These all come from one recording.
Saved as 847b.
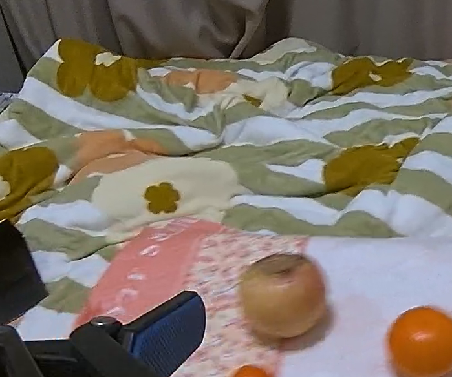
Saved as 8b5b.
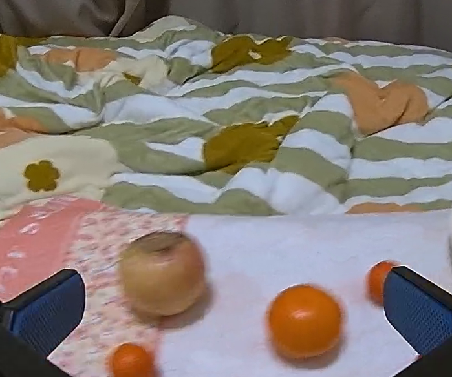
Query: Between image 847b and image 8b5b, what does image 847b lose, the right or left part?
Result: right
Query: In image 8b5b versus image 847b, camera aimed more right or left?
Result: right
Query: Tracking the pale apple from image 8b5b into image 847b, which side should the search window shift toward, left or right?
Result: right
